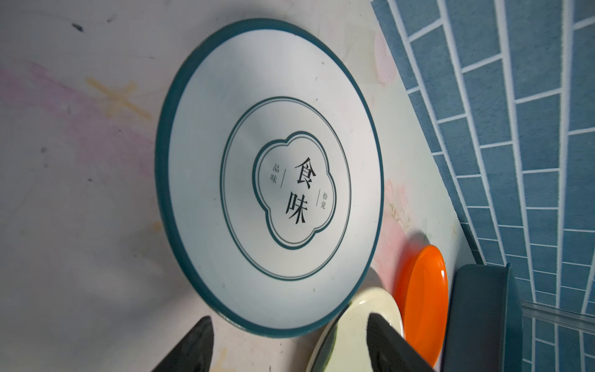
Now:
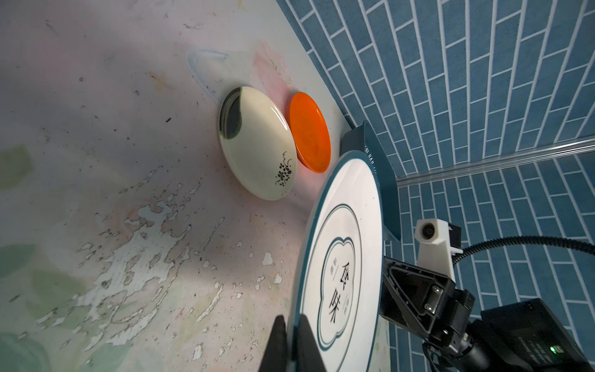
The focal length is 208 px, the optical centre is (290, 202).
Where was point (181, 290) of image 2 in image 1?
out of view
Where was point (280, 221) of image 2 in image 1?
out of view
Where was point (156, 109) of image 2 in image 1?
out of view
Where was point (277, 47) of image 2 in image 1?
[401, 178]
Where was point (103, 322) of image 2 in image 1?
out of view
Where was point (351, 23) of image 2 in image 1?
[530, 141]
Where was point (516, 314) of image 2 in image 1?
moved
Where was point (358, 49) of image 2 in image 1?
[525, 169]
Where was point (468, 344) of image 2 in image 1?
out of view
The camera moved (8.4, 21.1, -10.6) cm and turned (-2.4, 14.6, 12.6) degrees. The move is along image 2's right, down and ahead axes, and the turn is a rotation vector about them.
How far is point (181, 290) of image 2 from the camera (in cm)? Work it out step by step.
Same point in image 1: out of view, so can't triangulate
Depth by eye ≈ 20.2 cm
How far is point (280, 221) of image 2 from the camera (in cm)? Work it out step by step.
Same point in image 1: out of view, so can't triangulate
Depth by eye ≈ 33.1 cm
